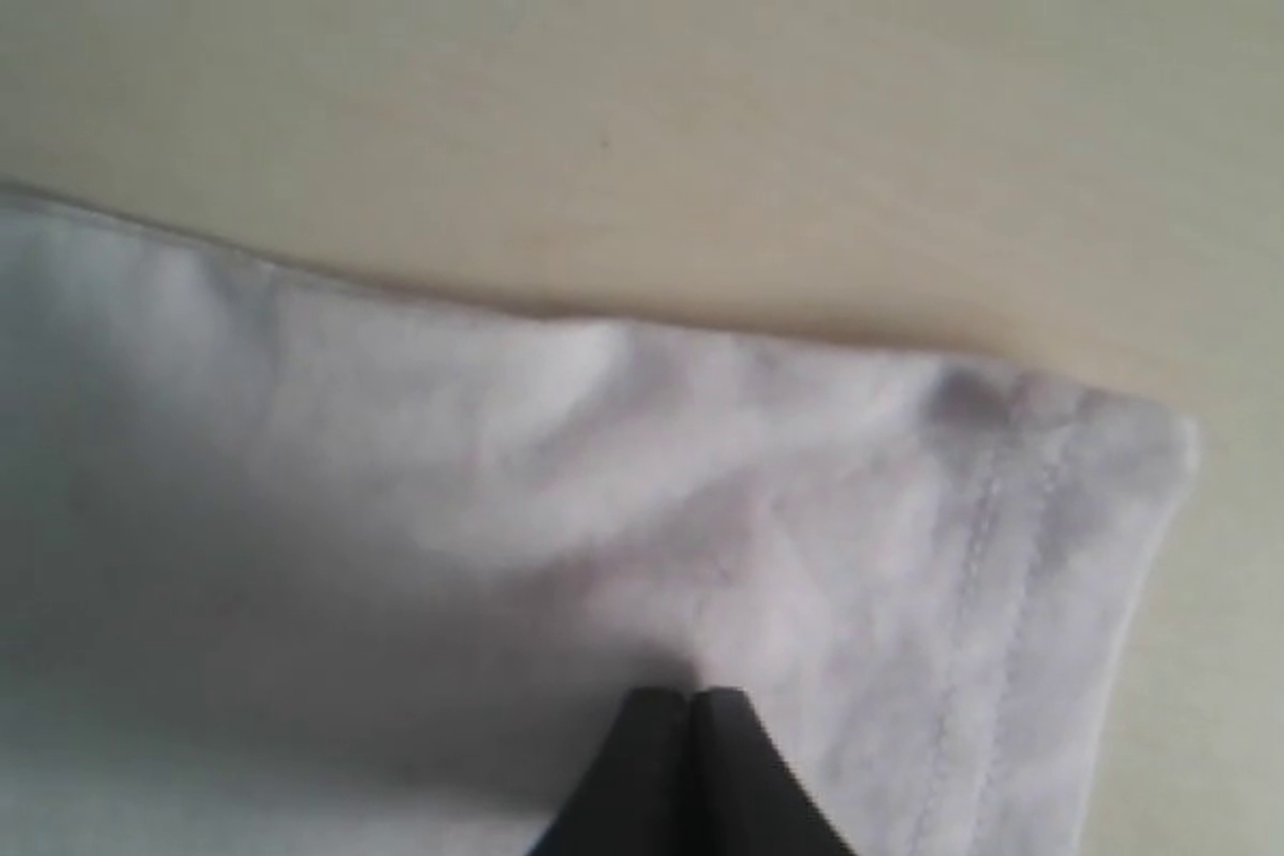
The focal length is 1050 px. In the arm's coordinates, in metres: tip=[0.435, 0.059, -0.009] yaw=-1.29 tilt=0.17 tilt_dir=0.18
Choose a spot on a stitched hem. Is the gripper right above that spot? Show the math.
Stitched hem: pixel (997, 642)
Where the gripper would land: (676, 730)
Error right in the picture: about 0.038 m
Error up in the picture: about 0.011 m
Picture right, in the arm's axes = (cos(yaw), sin(yaw)) = (cos(-1.29), sin(-1.29)) = (0.277, -0.961)
Picture up, in the arm's axes = (-sin(yaw), cos(yaw)) = (0.961, 0.277)
Move = error right * picture right + error up * picture up = 0.038 * (0.277, -0.961) + 0.011 * (0.961, 0.277) = (0.021, -0.033) m
Goal = tip + move = (0.435, 0.059) + (0.021, -0.033) = (0.456, 0.026) m
Length of the move = sqrt(0.021^2 + (-0.033)^2) = 0.039 m
Lined up (within 0.02 m)? 0.039 >= 0.02, so no
